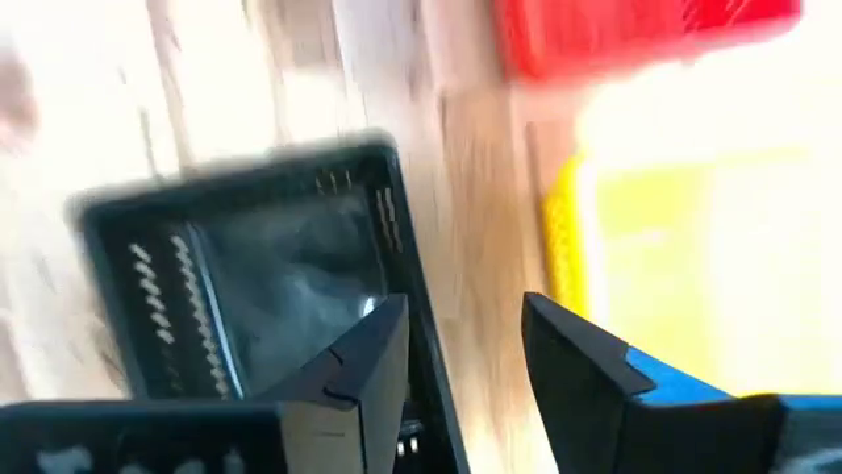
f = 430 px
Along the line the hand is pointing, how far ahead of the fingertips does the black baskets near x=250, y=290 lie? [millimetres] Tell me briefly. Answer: Estimated 94mm.
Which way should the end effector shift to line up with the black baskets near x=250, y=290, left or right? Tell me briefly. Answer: It's left for the black baskets near x=250, y=290.
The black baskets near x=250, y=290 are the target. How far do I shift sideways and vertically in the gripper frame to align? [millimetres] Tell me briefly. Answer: You'd move 100mm left and 43mm down.
